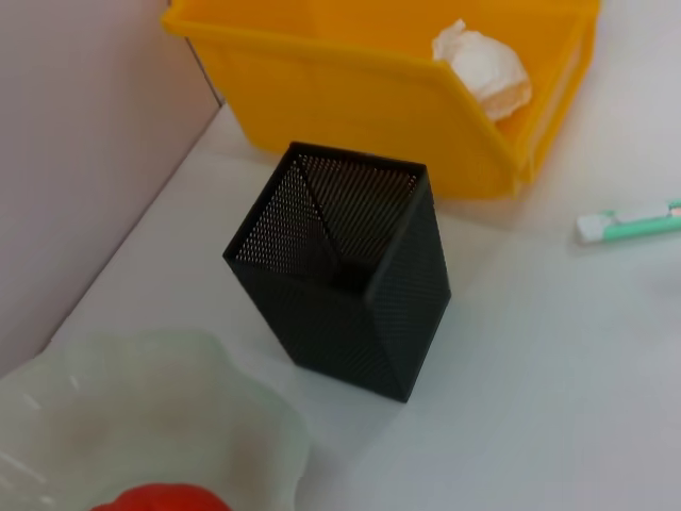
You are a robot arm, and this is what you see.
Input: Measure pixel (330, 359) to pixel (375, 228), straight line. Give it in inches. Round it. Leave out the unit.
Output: 3
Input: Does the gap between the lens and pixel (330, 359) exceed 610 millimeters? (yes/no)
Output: No
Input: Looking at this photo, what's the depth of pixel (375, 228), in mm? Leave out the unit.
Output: 342
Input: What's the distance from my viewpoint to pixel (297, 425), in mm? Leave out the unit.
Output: 298
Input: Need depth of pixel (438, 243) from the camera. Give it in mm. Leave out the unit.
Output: 322
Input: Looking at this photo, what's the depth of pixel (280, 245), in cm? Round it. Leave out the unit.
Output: 32
